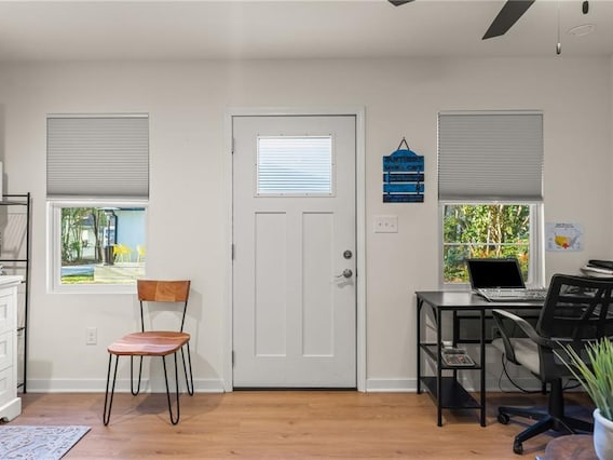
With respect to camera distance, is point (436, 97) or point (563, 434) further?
point (436, 97)

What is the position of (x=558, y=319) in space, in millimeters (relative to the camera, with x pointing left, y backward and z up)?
(-1291, -2185, -457)

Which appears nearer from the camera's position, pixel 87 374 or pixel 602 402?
pixel 602 402

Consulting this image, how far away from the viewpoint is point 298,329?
3099 mm

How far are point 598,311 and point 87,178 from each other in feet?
11.0

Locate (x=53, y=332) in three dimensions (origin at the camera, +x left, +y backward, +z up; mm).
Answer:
(1878, -3053, -757)

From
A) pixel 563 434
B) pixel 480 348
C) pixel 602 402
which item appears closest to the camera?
pixel 602 402

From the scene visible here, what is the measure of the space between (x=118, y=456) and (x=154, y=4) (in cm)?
247

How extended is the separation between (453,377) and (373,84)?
217 centimetres

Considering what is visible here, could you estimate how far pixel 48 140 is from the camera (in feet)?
10.0

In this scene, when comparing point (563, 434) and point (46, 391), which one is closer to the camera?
point (563, 434)

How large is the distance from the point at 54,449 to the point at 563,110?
13.0 feet

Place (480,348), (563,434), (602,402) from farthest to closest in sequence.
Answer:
(480,348)
(563,434)
(602,402)

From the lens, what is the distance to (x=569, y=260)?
10.3 feet

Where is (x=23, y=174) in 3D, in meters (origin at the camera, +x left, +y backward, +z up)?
(2.10, -3.05, 0.41)

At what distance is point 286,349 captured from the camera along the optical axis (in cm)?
310

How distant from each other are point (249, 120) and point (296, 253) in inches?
41.2

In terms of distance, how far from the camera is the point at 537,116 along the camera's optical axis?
3128 mm

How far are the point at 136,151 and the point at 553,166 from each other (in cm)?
308

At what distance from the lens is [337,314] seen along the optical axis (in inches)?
122

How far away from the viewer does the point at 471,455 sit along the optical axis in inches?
88.5

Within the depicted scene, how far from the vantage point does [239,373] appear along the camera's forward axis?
308 centimetres

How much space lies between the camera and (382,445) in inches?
92.1
